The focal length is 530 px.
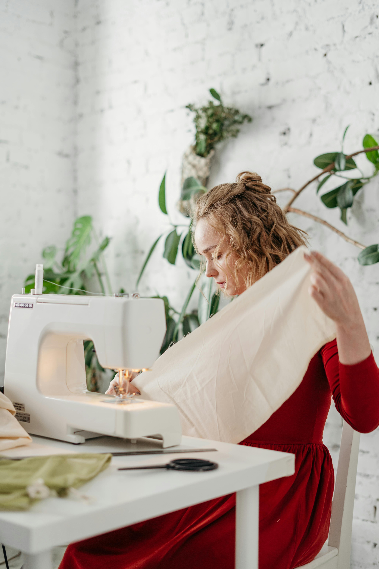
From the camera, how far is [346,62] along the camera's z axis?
7.02 feet

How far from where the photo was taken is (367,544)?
6.73 feet

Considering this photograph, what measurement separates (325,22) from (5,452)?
6.84 ft

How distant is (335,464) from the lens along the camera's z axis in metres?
2.20

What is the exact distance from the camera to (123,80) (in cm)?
304

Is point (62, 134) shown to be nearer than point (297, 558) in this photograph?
No

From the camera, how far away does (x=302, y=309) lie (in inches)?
44.7

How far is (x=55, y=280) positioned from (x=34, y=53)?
4.39 ft

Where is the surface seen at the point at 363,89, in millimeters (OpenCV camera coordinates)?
(696, -777, 2098)

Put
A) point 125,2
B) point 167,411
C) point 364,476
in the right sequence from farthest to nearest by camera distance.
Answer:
point 125,2
point 364,476
point 167,411

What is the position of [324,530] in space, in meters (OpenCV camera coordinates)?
(0.33, 0.59, 1.26)

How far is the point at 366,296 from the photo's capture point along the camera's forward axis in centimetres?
209

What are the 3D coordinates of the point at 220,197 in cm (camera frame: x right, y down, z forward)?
(9, -25, 150)

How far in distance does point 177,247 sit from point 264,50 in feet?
3.23

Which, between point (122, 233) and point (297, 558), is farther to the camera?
point (122, 233)

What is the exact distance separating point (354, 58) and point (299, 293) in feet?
4.68

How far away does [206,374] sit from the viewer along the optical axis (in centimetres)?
123

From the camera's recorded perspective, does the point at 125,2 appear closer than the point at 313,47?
No

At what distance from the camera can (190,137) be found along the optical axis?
2.74 m

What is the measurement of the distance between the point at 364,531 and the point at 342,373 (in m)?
1.35

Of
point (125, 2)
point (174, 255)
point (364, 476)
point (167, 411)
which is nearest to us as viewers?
point (167, 411)

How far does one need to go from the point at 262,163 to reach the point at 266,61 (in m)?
0.46

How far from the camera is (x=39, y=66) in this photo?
3082mm
